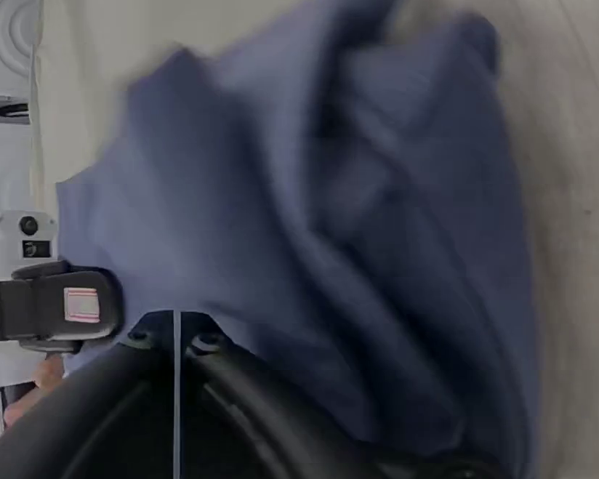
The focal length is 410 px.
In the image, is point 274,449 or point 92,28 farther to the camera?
point 92,28

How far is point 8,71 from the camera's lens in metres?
1.12

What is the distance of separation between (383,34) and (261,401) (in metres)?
0.09

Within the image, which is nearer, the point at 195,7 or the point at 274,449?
the point at 274,449

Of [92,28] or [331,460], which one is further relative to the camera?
[92,28]

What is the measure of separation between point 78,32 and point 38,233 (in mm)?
311

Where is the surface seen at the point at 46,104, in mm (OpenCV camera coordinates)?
(-473, -244, 643)

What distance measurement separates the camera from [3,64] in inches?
43.35

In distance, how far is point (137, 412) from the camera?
0.08 metres

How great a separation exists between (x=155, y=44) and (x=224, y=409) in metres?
0.21

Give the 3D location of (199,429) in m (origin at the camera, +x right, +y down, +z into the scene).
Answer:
(-0.020, 0.044, 0.089)

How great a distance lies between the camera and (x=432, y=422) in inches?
3.81

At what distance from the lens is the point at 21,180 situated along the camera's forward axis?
121.3cm

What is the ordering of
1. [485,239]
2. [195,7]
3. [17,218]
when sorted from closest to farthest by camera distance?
1. [485,239]
2. [195,7]
3. [17,218]

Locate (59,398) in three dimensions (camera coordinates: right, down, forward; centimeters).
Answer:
(-4.2, 3.3, 6.7)

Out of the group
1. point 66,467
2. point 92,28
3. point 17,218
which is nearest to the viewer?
point 66,467

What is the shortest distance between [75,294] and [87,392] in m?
0.14

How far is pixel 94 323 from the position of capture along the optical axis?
18.6 centimetres

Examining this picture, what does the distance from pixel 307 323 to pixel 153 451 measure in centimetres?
4.5

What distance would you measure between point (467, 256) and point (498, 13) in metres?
0.05

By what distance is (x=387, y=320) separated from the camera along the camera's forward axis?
0.316 feet

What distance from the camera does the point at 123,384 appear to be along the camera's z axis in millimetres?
77

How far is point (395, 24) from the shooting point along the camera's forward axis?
9.2cm
